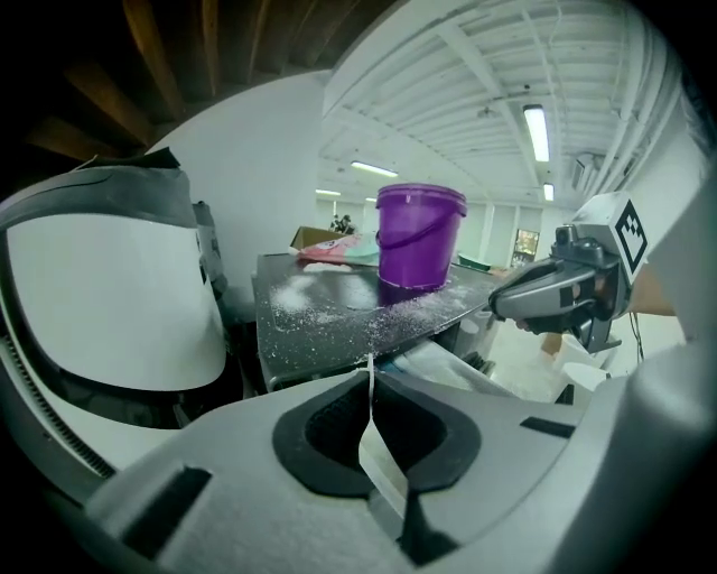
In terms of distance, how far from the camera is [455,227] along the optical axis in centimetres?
24.5

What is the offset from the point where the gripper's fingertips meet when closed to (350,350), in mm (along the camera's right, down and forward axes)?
(-20, -4, 18)

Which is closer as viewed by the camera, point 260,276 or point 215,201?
point 260,276

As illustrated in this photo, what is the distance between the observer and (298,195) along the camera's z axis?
1.273 metres

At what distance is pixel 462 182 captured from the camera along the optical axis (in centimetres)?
372.4

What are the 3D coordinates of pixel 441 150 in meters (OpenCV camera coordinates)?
(1.428, -2.545, 2.502)

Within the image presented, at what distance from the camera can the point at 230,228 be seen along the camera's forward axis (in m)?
1.031

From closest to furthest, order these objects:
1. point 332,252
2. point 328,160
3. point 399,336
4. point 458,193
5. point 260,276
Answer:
point 399,336 → point 458,193 → point 260,276 → point 332,252 → point 328,160

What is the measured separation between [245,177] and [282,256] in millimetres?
1068

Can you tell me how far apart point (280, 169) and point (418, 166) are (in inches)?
137.30

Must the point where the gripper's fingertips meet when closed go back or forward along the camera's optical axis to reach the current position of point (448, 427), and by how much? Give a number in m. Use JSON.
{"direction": "back", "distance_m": 0.065}

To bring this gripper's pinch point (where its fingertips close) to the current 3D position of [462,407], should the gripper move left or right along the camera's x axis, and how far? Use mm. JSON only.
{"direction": "right", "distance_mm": 31}

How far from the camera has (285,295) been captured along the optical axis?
218 mm

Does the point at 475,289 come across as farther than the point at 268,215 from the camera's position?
No

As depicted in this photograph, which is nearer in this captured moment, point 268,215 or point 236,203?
point 236,203

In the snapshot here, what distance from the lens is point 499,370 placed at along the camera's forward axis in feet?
4.576

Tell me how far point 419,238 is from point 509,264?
221.93 inches

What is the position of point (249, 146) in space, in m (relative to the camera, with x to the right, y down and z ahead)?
(-0.855, -1.040, 0.889)

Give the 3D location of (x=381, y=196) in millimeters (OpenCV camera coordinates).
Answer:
(26, -148, 258)

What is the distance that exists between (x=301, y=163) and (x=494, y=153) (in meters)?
3.160

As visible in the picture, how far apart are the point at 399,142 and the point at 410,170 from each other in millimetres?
1329

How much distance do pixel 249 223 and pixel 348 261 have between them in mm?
1169

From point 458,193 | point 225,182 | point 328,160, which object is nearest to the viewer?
point 458,193

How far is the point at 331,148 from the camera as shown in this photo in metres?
2.836

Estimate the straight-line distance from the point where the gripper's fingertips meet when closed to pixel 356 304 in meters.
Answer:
0.104

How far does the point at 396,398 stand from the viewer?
7.5 cm

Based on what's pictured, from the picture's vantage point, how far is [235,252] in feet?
3.652
